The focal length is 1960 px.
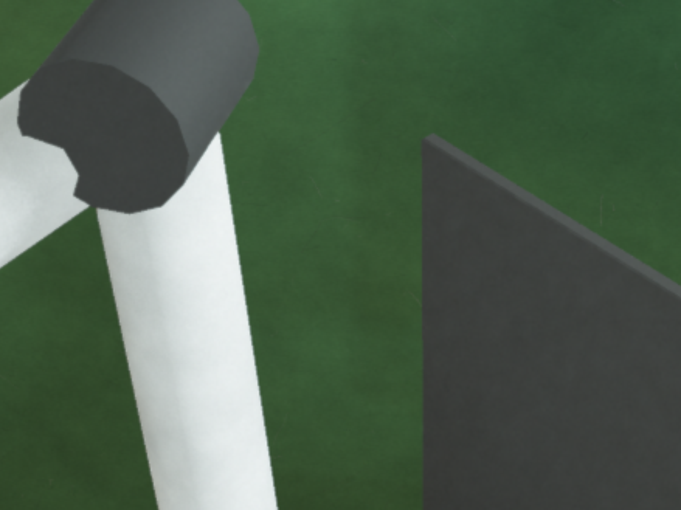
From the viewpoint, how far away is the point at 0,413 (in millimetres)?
1448

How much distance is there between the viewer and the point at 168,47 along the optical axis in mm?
771

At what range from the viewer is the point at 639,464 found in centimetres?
94.8

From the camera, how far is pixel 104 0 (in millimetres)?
796
